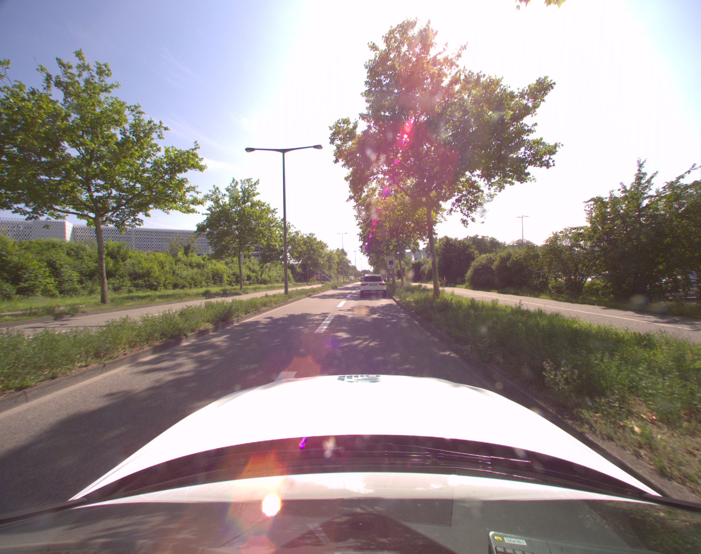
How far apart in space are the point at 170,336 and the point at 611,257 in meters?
15.7

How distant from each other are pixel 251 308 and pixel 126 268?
3014cm

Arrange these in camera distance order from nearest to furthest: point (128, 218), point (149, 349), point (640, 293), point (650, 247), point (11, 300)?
point (149, 349) < point (650, 247) < point (640, 293) < point (128, 218) < point (11, 300)

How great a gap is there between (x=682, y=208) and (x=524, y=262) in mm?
8930

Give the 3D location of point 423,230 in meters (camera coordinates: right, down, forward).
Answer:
(6.80, -4.36, 25.98)

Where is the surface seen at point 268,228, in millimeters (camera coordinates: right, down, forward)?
(-10050, -5362, 30362)

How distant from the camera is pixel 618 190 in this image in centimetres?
996

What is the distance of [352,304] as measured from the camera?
13776mm

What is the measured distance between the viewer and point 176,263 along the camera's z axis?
138 ft

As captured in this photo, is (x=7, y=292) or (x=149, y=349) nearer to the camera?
(x=149, y=349)

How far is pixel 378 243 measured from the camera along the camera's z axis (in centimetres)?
3860

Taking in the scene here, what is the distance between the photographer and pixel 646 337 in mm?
4730

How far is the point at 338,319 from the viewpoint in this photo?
919 cm

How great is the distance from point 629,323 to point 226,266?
56702 mm

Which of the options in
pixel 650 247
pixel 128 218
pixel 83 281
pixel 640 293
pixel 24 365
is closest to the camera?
pixel 24 365

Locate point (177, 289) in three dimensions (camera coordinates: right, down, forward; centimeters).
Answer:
(-2269, 170, 3337)

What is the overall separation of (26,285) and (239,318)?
2293 cm

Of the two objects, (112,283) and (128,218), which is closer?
(128,218)

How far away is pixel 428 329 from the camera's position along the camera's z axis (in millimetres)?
7140

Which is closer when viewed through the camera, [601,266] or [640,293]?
[640,293]

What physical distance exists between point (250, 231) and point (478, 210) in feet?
68.3

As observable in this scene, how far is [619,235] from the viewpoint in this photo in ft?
39.2

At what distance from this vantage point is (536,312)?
8067 mm
